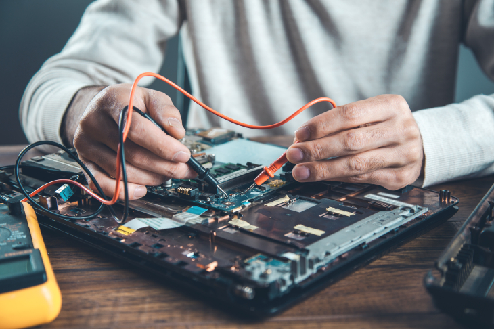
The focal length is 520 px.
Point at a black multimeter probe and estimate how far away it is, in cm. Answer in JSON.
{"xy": [191, 160], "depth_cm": 46.5}
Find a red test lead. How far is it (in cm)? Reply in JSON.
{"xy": [269, 171], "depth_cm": 46.9}
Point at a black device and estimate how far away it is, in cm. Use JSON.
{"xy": [243, 223], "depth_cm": 41.8}
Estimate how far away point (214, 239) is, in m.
0.40
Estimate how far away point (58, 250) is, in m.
0.43
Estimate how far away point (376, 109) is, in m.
0.48
